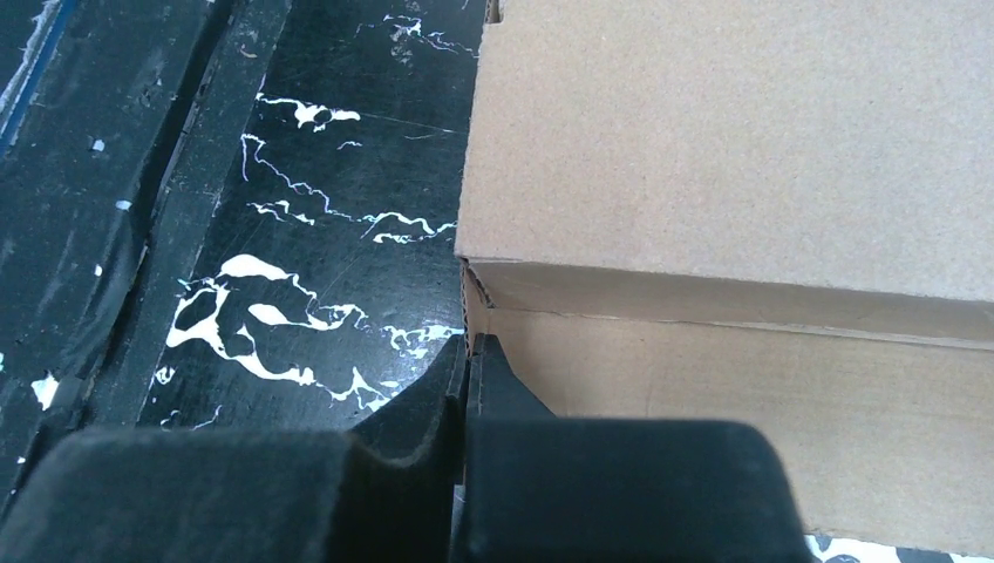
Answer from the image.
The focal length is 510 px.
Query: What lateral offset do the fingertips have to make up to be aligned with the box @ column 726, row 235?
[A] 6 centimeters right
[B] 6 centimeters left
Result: [A] 6 centimeters right
